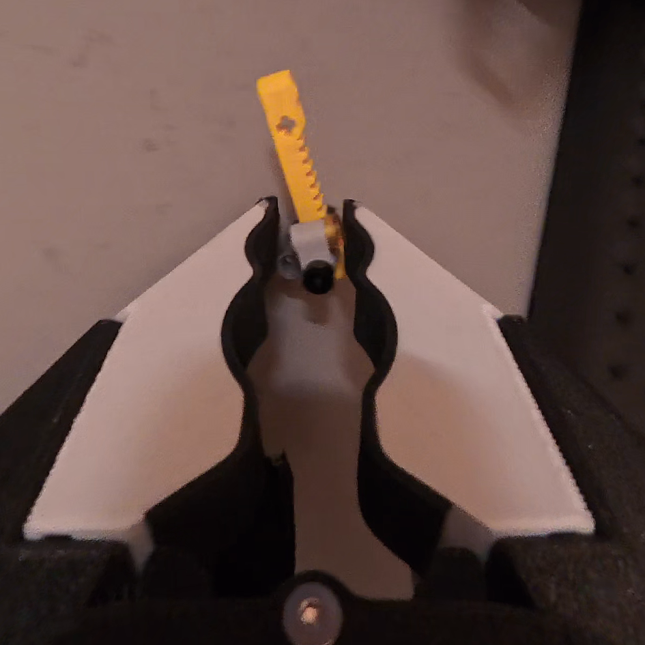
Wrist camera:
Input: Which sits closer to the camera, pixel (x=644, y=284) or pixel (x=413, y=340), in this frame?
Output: pixel (x=413, y=340)
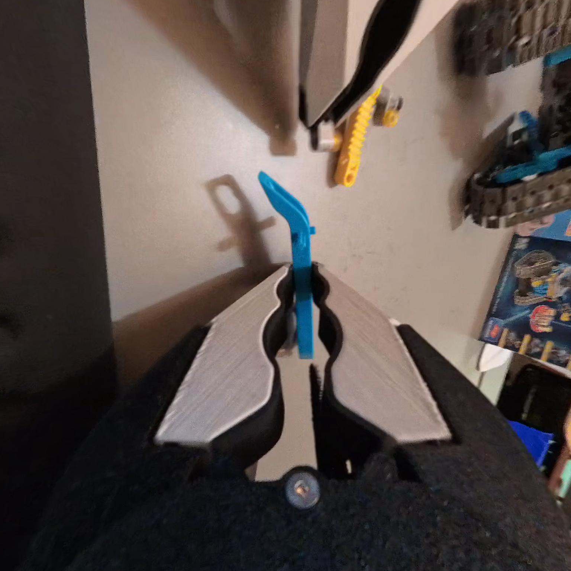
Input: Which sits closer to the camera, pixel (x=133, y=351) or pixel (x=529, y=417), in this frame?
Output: pixel (x=133, y=351)
